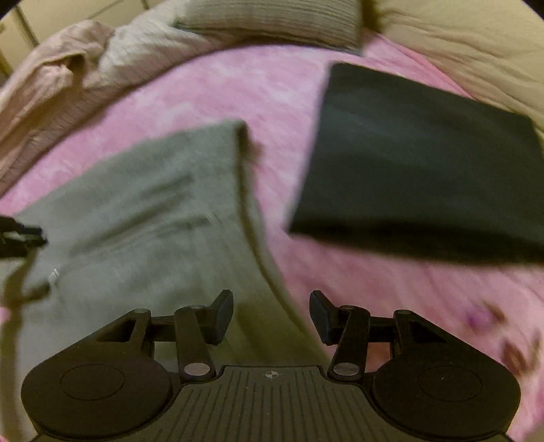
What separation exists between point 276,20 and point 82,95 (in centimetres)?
44.4

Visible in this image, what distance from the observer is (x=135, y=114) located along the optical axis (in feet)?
1.327

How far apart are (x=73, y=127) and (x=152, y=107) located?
25.3cm

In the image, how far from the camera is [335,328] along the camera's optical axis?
0.301 feet

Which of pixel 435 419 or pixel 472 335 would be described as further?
pixel 472 335

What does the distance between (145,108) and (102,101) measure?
155 millimetres

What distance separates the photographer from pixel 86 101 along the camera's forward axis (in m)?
0.401

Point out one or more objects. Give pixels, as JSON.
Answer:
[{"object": "bed", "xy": [211, 95]}, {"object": "pants", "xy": [143, 218]}, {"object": "folded garment", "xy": [418, 170]}]

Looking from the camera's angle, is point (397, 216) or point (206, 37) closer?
point (397, 216)

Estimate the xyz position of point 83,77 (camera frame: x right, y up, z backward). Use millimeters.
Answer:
(-408, 355, -356)

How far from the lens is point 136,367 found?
5.4 centimetres

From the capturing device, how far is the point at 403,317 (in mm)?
83

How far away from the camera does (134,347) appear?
6.3cm

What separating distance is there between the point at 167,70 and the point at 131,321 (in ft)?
1.870

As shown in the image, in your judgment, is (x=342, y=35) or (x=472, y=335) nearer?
(x=472, y=335)

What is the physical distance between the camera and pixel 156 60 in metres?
0.410

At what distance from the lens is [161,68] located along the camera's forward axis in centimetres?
43.0

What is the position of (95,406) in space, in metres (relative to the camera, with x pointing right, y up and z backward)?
(-0.039, -0.037, -0.037)
